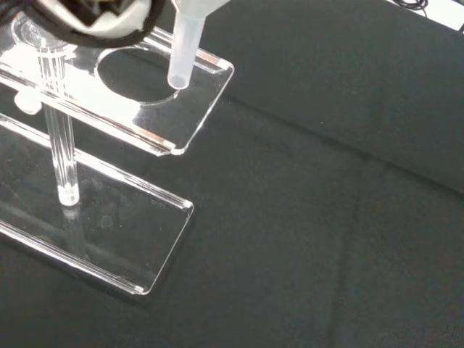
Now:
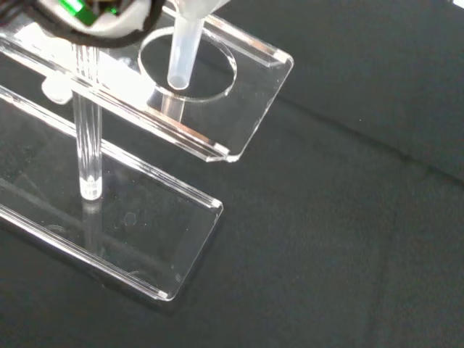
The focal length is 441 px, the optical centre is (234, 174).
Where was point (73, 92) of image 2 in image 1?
[42, 103]
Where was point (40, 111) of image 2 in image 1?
[20, 126]
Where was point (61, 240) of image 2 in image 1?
[43, 243]
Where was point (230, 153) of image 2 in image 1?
[176, 147]
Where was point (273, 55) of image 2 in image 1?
[217, 63]
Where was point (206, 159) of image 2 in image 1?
[157, 154]
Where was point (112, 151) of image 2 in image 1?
[87, 160]
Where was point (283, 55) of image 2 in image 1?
[225, 63]
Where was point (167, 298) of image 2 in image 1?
[143, 292]
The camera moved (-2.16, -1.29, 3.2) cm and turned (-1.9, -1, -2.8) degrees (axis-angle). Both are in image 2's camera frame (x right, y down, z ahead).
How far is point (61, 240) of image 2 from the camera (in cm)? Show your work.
Same point in image 1: (43, 243)
Lens distortion: small
Without the rotation = (43, 243) rotated by (1.9, 1, 2.8) degrees = (50, 219)
Disparity in y = 219 - 240 = -21 px
Pixels from centre = 219 - 174 = 45 px
Depth = (focal length * move down - pixels from centre * move ahead) / disparity = (441 * (-1.29) - 45 * 3.2) / (-21) = (-568.89 - 144) / (-21) = -712.89 / (-21) = 33.9 cm
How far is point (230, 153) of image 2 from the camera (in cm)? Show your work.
Same point in image 1: (176, 147)
Lens distortion: small
Without the rotation = (176, 147) rotated by (1.9, 1, 2.8) degrees = (185, 130)
Disparity in x = 185 - 230 = -45 px
Pixels from centre = 185 - 234 = -49 px
Depth = (focal length * move right - pixels from centre * move ahead) / disparity = (441 * (-2.16) - (-49) * 3.2) / (-45) = (-952.56 - (-156.8)) / (-45) = -795.76 / (-45) = 17.7 cm
